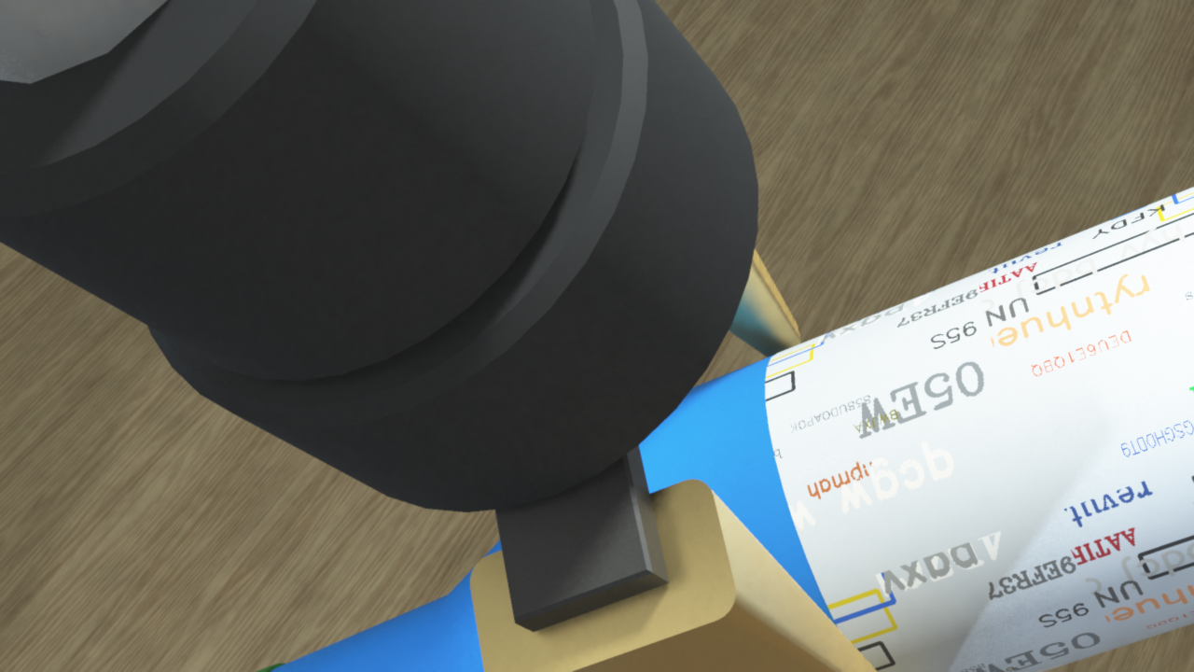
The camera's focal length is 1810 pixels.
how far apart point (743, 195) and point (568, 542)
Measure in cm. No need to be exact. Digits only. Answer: 5
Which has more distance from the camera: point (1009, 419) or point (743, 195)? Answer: point (1009, 419)
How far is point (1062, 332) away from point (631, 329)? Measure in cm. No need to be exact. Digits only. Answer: 13
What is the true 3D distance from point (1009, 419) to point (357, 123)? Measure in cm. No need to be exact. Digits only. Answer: 18
